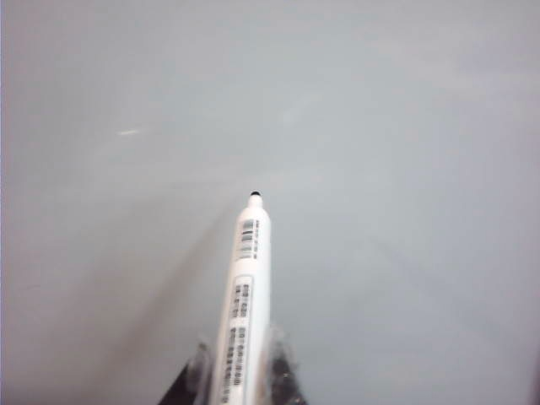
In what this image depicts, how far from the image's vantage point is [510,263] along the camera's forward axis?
0.242m

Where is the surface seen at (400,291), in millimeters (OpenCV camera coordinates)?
(85, 61, 260)

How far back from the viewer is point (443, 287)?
255mm

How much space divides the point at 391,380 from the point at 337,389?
4.1 centimetres

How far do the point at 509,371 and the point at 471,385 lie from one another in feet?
0.093

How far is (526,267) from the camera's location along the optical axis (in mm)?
242

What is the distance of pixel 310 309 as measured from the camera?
0.275 meters

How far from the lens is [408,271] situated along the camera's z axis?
0.828ft

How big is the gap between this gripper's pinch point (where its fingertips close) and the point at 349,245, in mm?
163

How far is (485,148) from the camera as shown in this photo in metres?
0.220

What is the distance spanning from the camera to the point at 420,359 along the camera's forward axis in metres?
0.281

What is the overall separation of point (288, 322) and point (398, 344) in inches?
3.18

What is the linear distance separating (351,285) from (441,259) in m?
0.060

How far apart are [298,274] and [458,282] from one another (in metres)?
0.105

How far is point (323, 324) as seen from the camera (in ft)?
0.916

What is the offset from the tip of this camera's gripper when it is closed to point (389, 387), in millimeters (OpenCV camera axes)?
(94, 102, 192)

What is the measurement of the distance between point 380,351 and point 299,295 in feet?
0.246

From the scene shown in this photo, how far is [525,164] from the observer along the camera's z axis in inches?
8.61

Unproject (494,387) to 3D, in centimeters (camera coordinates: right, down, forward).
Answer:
(16.0, 13.6, 27.9)

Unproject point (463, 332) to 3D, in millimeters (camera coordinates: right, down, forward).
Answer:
(132, 92, 269)
